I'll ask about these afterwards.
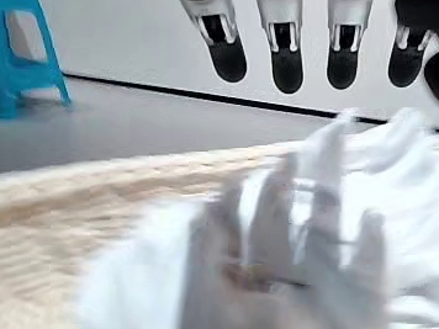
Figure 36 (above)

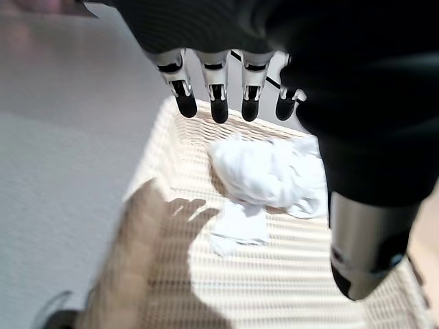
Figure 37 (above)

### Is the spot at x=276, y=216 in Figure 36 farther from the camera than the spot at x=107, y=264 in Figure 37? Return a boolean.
True

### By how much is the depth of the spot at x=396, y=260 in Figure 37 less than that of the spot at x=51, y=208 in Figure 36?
0.148 metres

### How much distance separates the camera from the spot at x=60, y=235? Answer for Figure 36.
Approximately 0.209 metres

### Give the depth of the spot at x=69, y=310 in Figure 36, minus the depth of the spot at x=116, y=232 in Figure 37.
0.067 metres

